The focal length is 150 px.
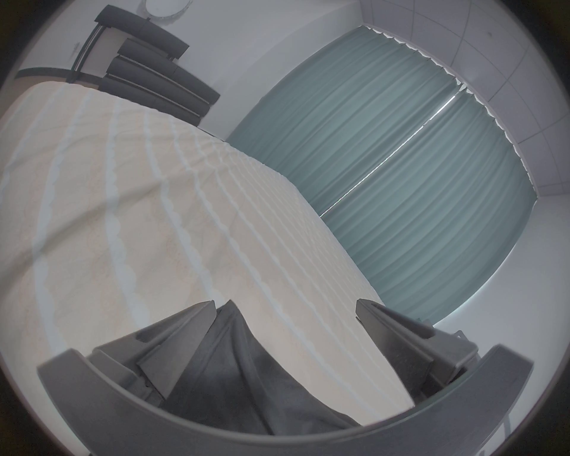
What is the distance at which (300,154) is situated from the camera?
1542mm

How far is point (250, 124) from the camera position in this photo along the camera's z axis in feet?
5.787

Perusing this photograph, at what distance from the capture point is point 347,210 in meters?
1.393

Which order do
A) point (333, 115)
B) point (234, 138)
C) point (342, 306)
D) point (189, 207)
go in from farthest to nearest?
point (234, 138) → point (333, 115) → point (342, 306) → point (189, 207)

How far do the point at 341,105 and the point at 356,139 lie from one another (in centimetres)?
44.4

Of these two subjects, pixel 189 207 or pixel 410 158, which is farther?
pixel 410 158

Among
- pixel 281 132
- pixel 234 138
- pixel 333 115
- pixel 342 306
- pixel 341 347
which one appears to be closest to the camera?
pixel 341 347

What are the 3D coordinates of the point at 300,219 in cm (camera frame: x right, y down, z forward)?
(6.9, -3.5, 64.8)

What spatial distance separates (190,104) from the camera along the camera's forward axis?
1.207m

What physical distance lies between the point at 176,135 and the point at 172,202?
0.774ft

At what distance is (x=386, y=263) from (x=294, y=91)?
2177 millimetres

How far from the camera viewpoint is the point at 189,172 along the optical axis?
0.250 m

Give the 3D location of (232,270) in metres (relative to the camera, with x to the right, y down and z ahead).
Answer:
(-0.068, 0.057, 0.195)

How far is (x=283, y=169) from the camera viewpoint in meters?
1.631

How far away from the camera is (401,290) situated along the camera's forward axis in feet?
3.969

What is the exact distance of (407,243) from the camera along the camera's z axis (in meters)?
1.181

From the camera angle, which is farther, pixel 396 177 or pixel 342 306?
pixel 396 177

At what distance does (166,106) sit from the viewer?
1039mm

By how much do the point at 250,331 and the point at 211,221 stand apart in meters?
0.161

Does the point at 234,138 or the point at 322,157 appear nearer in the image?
the point at 322,157

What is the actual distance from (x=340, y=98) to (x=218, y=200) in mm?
1849

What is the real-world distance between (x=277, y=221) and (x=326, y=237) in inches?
18.94

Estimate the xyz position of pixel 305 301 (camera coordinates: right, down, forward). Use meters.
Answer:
(0.042, 0.139, 0.273)
